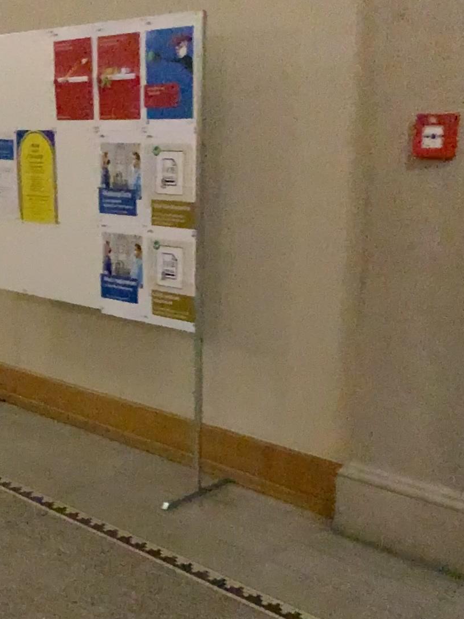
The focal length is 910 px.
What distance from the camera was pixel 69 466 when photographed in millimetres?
4141

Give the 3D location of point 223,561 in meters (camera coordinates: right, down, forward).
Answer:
(-0.03, 0.91, 3.25)

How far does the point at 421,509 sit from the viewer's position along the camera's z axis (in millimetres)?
3265

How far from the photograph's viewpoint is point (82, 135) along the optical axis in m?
4.07

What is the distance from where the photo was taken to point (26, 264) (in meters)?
4.45

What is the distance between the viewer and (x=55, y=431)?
4.63m

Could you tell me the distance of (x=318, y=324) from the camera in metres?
3.66

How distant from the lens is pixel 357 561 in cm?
329

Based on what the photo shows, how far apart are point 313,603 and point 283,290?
132 cm

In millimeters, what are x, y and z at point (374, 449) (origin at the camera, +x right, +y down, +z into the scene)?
(528, 521, 3411)

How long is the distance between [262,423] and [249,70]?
145 centimetres

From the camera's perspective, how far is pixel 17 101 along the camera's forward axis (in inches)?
172

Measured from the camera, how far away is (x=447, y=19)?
303 centimetres

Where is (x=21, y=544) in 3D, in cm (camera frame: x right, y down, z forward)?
(-79, 89, 335)

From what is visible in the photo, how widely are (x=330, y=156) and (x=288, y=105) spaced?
0.30 metres

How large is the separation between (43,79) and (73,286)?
948 mm
